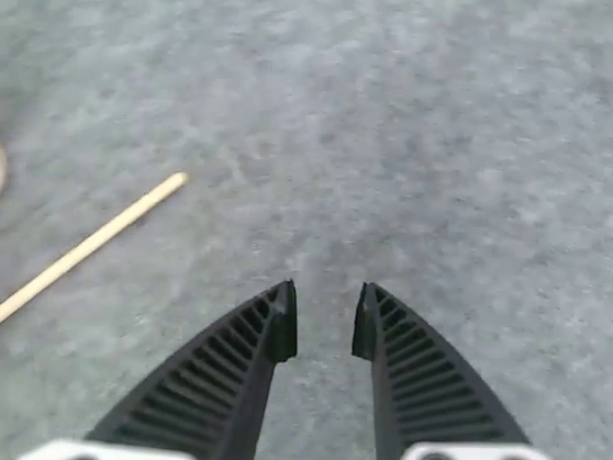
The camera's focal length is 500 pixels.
- Does the camera see point (604, 453) at a greater distance than point (1, 268)?
= nope
- Does the camera see point (372, 290) at a greater distance than point (386, 260)?
= nope
- Does the camera see point (181, 38) at a greater distance than point (197, 441)?
= yep
